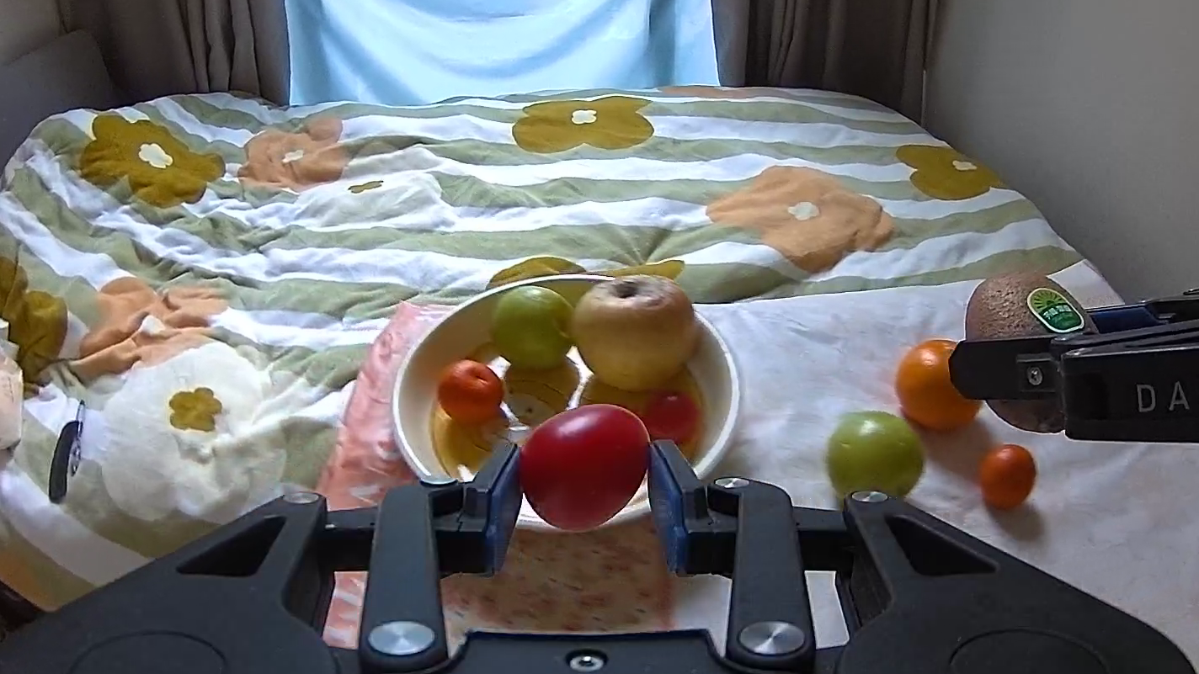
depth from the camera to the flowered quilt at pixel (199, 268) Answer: 0.859 m
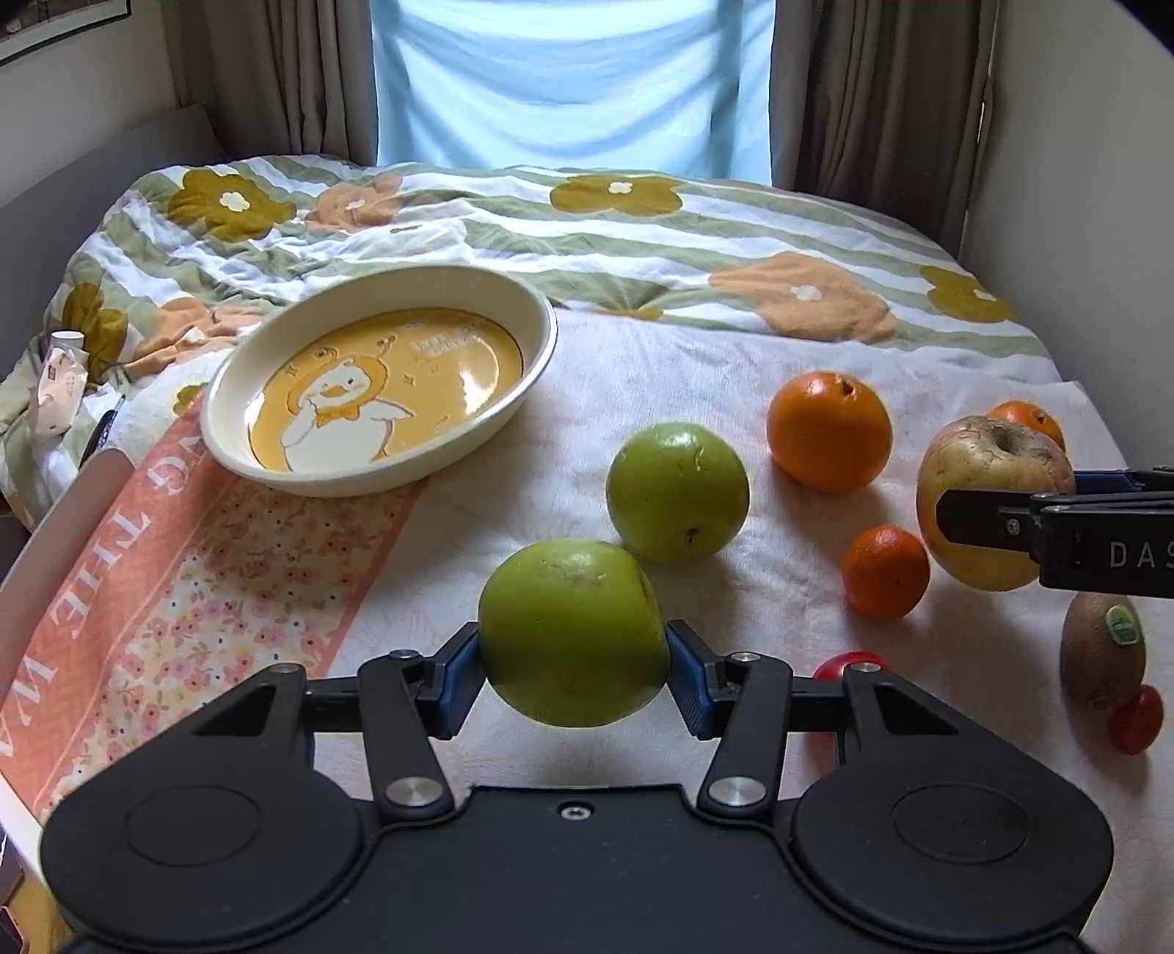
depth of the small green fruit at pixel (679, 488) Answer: 0.188 m
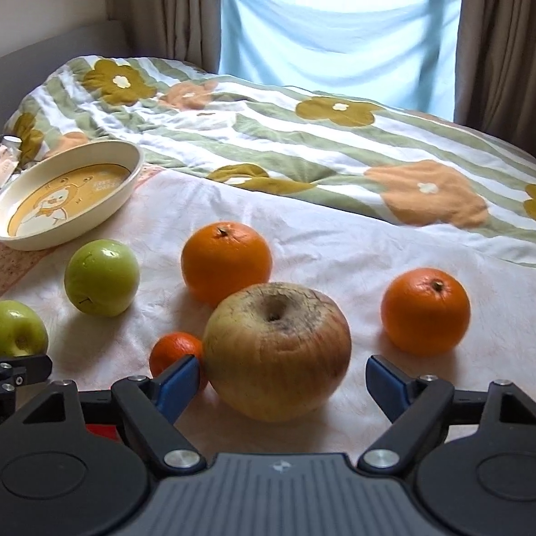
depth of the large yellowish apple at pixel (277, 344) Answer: 0.138 m
